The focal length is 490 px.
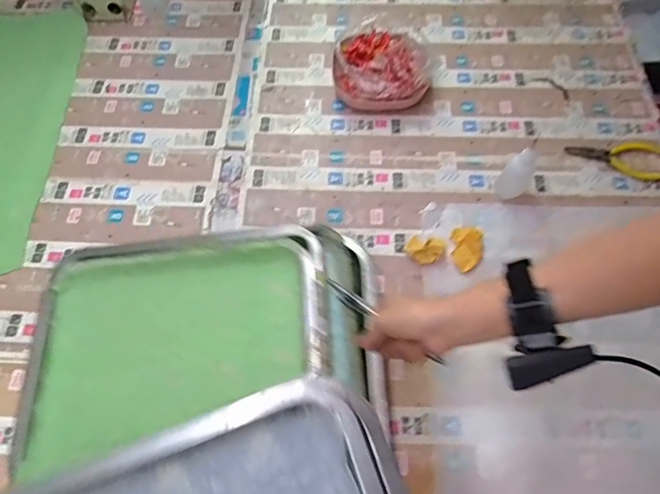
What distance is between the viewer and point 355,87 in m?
0.724

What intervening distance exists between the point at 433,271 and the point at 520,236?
0.123m

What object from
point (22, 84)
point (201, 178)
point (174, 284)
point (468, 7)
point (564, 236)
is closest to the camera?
point (174, 284)

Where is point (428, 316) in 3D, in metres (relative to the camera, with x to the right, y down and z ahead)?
(0.087, 0.061, 0.435)

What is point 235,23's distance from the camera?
0.848 meters

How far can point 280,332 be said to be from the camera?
511mm

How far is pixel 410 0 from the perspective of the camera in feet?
2.873

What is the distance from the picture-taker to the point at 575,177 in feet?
2.222

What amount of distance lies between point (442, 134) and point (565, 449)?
437 millimetres

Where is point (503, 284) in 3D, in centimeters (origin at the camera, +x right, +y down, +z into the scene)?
(14.4, 3.1, 40.7)

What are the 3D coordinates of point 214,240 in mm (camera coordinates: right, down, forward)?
(-131, -8, 556)

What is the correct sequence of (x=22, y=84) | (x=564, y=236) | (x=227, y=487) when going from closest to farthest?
(x=227, y=487) → (x=564, y=236) → (x=22, y=84)

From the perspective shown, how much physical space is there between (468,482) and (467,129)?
473 mm

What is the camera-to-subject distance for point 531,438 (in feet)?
1.701

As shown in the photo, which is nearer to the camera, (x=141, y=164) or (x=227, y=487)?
(x=227, y=487)

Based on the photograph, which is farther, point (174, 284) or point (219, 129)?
point (219, 129)

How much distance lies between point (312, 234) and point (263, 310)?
0.334 feet

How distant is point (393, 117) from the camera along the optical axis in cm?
73.8

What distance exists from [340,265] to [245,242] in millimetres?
110

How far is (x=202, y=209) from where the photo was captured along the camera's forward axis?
0.661 m

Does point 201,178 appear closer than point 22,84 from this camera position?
Yes

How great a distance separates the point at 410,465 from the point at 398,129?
45.8 centimetres

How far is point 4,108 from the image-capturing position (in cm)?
74.4
